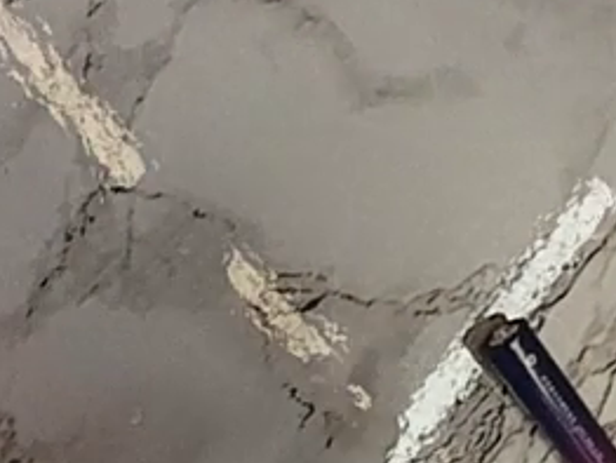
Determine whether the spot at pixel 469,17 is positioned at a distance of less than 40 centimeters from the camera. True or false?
True

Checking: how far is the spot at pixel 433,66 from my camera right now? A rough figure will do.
15 centimeters

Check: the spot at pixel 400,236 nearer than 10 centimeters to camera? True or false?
False

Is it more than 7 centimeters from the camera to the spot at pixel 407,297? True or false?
True

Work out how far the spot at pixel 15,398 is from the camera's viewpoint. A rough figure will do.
14 centimeters

